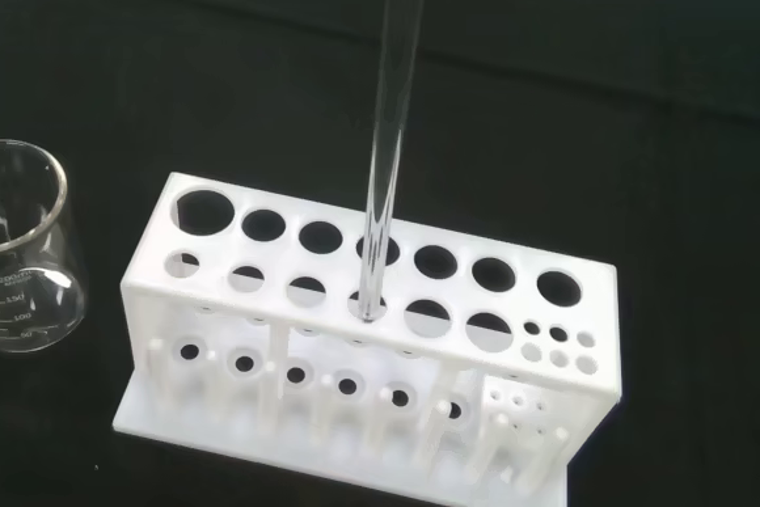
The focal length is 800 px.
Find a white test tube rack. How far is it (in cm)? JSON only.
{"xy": [464, 398], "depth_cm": 43.0}
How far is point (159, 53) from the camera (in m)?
0.59
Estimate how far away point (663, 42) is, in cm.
66.4
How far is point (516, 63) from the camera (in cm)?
62.7
